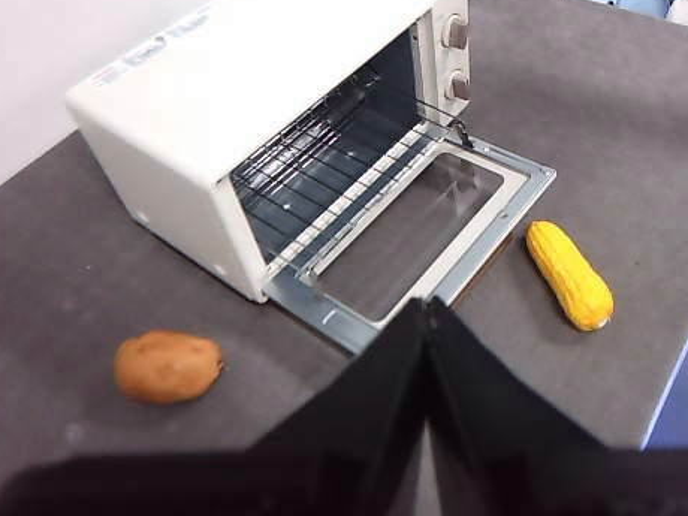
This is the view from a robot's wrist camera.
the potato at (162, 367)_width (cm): 6.2
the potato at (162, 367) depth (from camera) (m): 0.591
